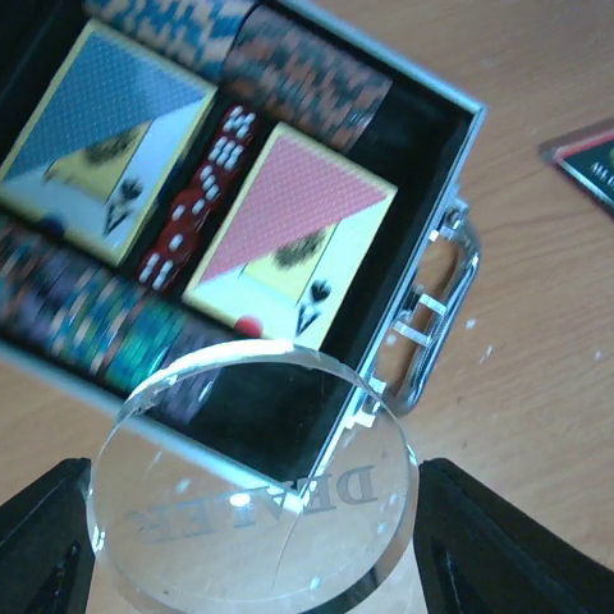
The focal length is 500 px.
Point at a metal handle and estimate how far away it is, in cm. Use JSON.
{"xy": [457, 229], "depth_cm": 23.6}
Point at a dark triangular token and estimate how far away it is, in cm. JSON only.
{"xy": [608, 154], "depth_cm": 27.3}
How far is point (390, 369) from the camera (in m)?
0.256
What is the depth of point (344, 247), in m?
0.227
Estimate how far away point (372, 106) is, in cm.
21.8
